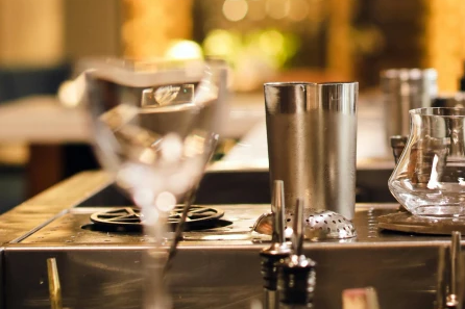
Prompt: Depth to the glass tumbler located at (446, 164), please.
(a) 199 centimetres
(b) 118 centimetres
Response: b

